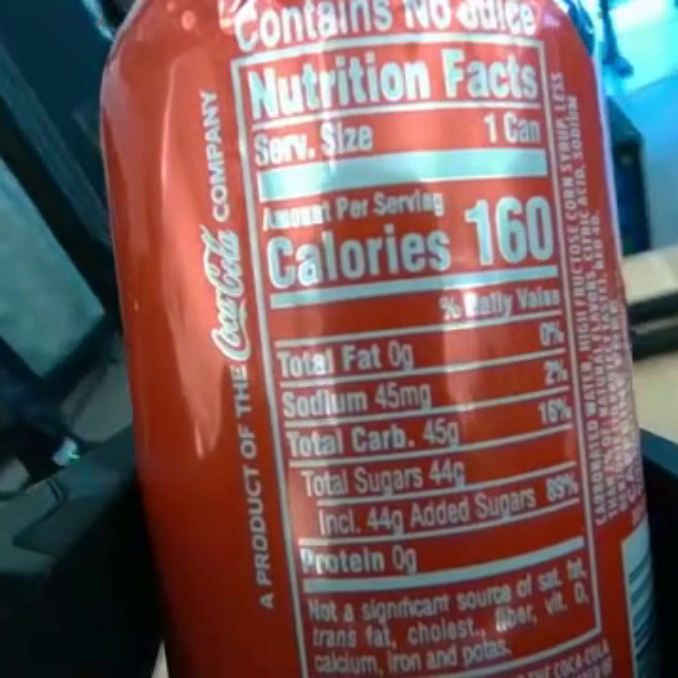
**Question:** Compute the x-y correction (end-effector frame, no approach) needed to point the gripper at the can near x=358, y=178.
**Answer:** 0.009 metres left, 0.048 metres up

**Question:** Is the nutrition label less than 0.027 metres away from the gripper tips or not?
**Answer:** no

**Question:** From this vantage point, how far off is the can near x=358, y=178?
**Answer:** around 0.063 metres

